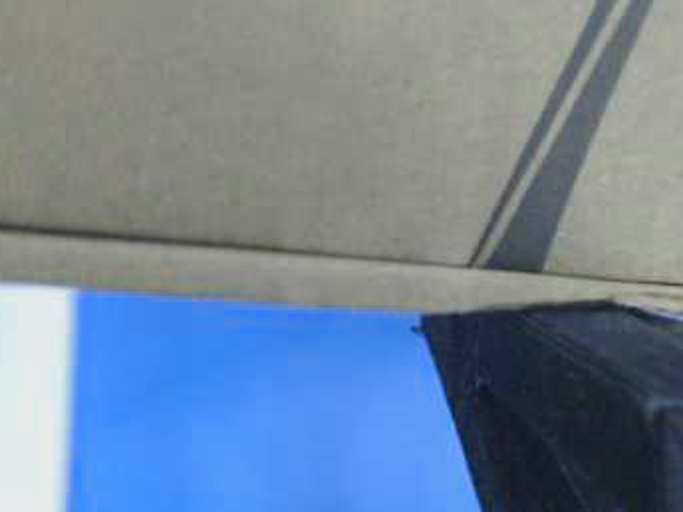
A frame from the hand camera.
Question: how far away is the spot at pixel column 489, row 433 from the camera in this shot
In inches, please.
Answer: 5.5 in

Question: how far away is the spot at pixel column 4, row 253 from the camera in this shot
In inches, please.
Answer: 4.1 in

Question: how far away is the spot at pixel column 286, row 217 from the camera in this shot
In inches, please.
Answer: 4.3 in

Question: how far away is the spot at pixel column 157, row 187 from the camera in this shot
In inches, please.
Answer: 4.1 in

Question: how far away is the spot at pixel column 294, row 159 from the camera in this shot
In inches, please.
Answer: 4.7 in

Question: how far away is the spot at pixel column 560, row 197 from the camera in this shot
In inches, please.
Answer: 4.9 in

